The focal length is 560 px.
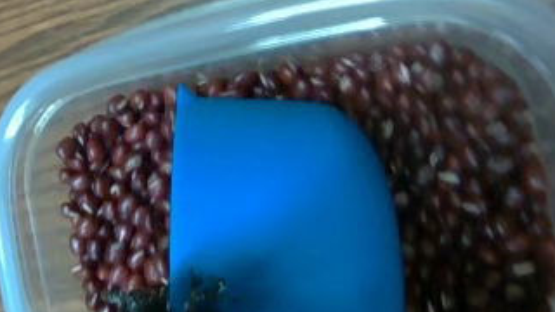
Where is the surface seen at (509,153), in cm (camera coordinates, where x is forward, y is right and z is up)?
(15.3, 5.7, 0.1)

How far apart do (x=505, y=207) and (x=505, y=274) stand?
0.058 ft

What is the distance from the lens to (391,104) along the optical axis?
15.8cm

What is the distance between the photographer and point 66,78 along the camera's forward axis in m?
0.141

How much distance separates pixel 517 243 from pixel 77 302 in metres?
0.129

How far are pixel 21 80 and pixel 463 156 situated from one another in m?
0.180

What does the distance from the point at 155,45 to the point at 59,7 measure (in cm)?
11.0

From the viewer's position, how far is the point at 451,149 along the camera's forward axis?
157 millimetres

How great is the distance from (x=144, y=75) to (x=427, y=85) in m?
0.075

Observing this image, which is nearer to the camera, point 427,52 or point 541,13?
point 427,52

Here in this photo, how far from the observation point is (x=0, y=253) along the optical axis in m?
0.156

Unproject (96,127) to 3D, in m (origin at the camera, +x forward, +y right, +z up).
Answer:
(0.167, -0.056, 0.009)

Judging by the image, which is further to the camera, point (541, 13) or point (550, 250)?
point (541, 13)

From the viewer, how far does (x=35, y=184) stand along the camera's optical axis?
0.535ft

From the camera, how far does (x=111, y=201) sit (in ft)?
0.553

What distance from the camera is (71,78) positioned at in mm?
141

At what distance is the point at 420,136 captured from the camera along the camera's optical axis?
0.158 m

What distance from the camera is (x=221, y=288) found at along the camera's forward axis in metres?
0.101

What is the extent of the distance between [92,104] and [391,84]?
0.085 meters

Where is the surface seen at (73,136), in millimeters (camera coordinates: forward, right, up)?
(169, -64, 6)
